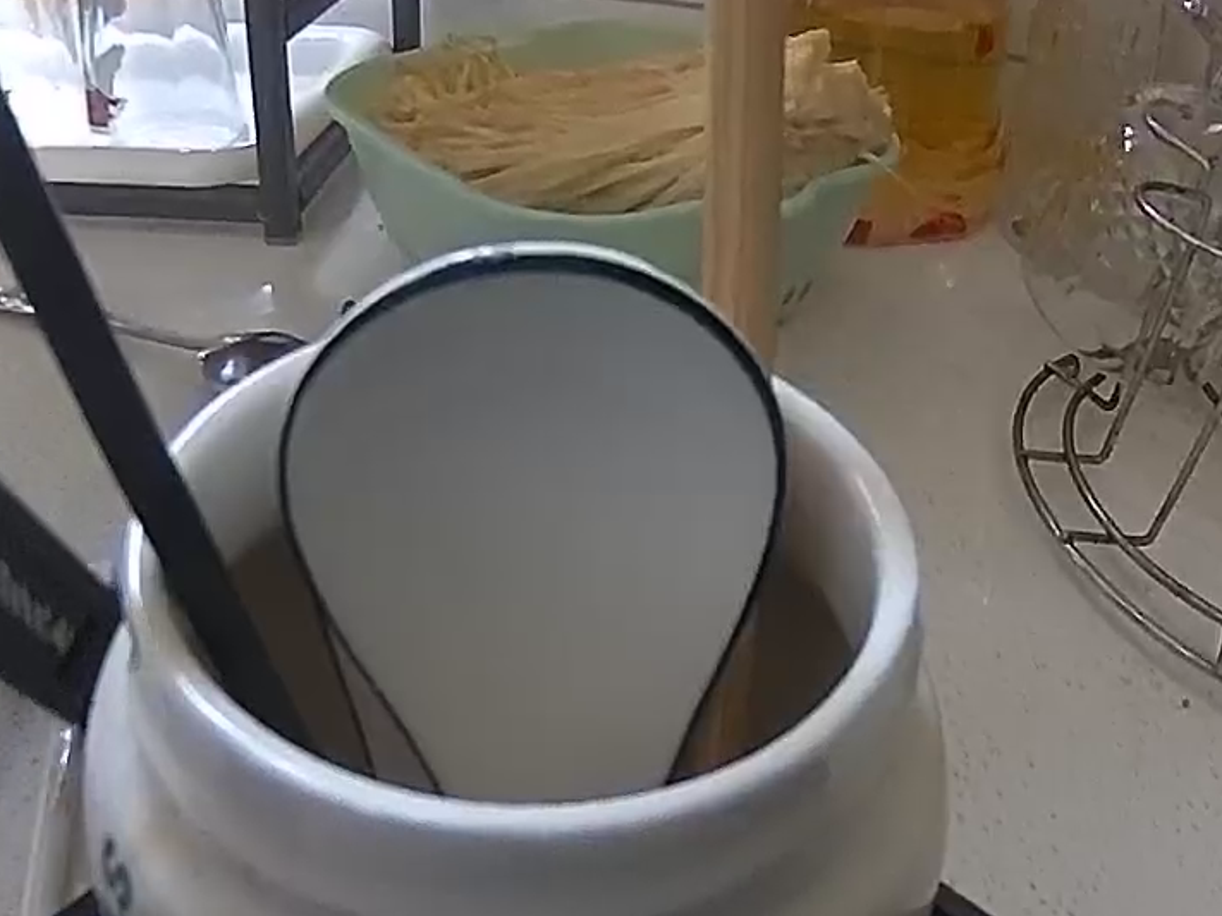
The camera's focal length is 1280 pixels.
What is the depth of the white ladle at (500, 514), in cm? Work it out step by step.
True size ~ 3.8 cm
Opposite edges: (278, 444), (755, 595)
Size in the image = sqrt((755 - 278)**2 + (595 - 444)**2) = 500 px
Distance = focal length * true size / size in the image = 1280 * 3.8 / 500 = 9.7 cm
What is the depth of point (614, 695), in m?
0.099
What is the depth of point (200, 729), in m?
0.082
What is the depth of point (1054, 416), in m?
0.337
